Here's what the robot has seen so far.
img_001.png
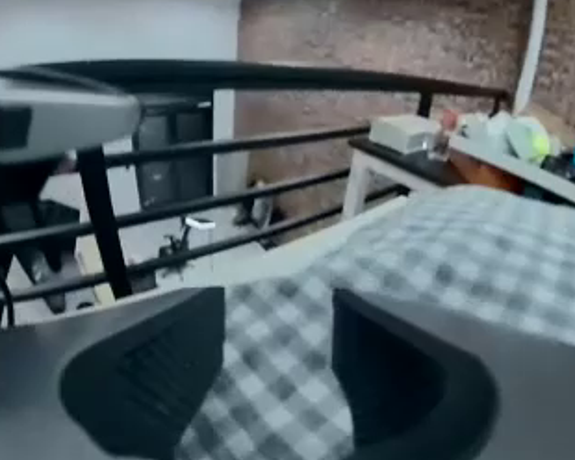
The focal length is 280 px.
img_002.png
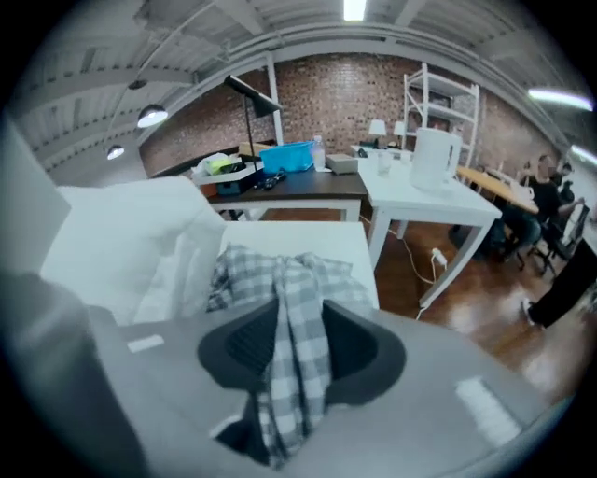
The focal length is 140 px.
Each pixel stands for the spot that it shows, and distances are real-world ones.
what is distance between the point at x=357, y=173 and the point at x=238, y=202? The segment joining the point at x=357, y=173 and the point at x=238, y=202 has a length of 0.59 metres.
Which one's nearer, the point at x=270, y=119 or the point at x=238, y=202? Measured from the camera, the closer of the point at x=270, y=119 and the point at x=238, y=202 is the point at x=238, y=202.
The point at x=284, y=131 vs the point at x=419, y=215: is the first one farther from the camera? Yes.
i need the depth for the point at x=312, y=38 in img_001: Seen from the camera, the point at x=312, y=38 in img_001 lies at a depth of 3.70 metres.
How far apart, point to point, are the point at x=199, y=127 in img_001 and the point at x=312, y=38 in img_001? The 3D distance between the point at x=199, y=127 in img_001 and the point at x=312, y=38 in img_001 comes to 3.67 metres.
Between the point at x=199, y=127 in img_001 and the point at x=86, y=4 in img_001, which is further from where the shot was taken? Of the point at x=86, y=4 in img_001 and the point at x=199, y=127 in img_001, the more distant from the viewpoint is the point at x=199, y=127 in img_001.
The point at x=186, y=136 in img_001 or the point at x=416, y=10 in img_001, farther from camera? Checking the point at x=186, y=136 in img_001 against the point at x=416, y=10 in img_001, the farther from the camera turns out to be the point at x=186, y=136 in img_001.
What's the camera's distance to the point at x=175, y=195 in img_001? The range from the camera to the point at x=175, y=195 in img_001 is 6.53 metres.
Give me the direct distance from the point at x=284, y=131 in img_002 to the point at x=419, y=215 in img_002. The point at x=284, y=131 in img_002 and the point at x=419, y=215 in img_002 sit about 2.67 metres from each other.
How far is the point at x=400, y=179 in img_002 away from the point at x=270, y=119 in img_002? Measured point to point, the point at x=400, y=179 in img_002 and the point at x=270, y=119 in img_002 are 2.66 metres apart.
